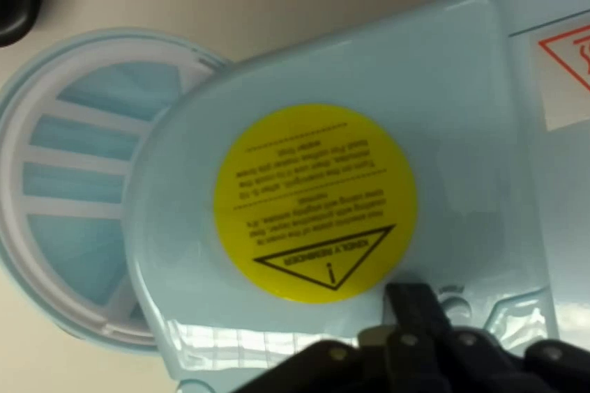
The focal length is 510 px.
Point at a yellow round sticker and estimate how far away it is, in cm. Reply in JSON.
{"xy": [316, 197], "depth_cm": 16.2}
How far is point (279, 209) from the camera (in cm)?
16.3
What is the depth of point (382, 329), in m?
0.159
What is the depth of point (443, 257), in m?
0.167
